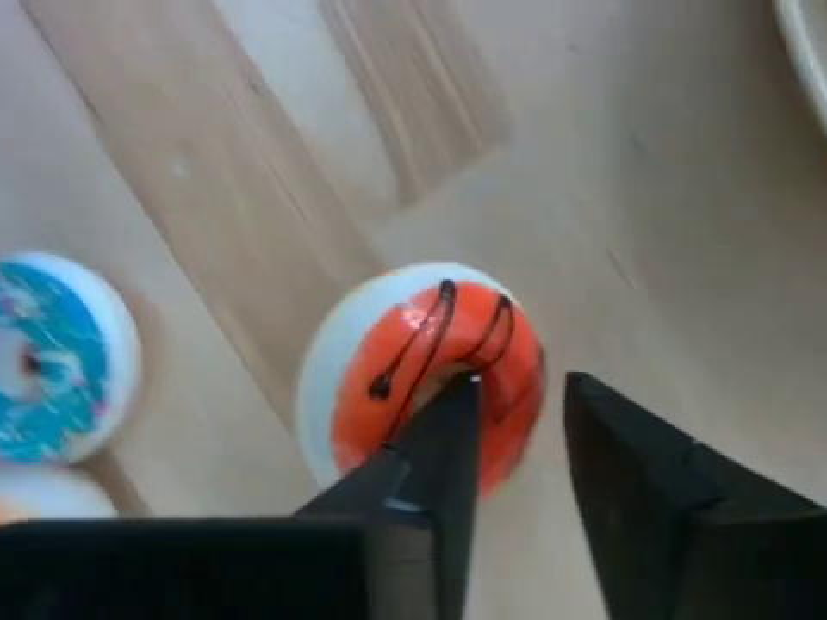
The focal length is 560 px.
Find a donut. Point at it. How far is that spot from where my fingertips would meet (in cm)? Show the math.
Where the fingertips would meet: at (531, 404), depth ≈ 10.9 cm
Donut: at (431, 321), depth ≈ 9.8 cm
Ahead = object depth − fingertip depth = 9.8 − 10.9 = -1.1 cm
Right of the fingertips ≈ -1.8 cm
Down from the fingertips ≈ -1.6 cm
Total distance = √(ahead² + right² + down²) = √((-1.1)² + (-1.8)² + (-1.6)²) = 2.6 cm
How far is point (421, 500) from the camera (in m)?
0.061
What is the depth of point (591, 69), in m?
0.118
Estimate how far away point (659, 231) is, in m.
0.119
